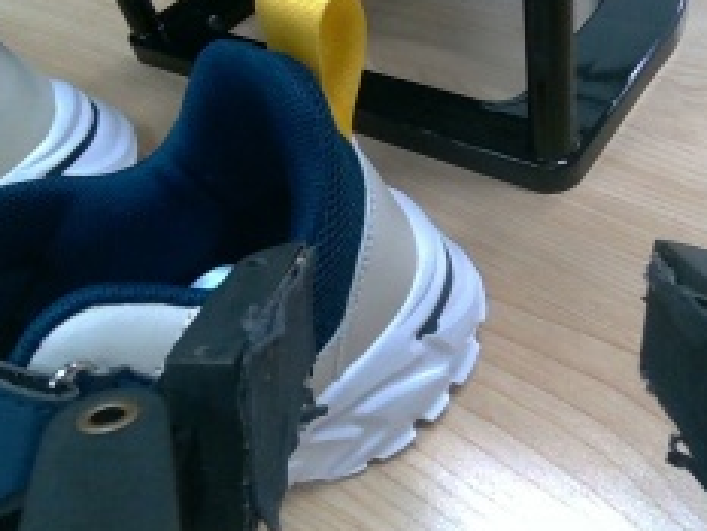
[INFO] estimated depth of the spot at (420,195) (cm): 25.9
[INFO] sensor-to-spot at (265,477) distance (cm): 7.8
[INFO] camera depth of the spot at (344,189) (cm): 15.0
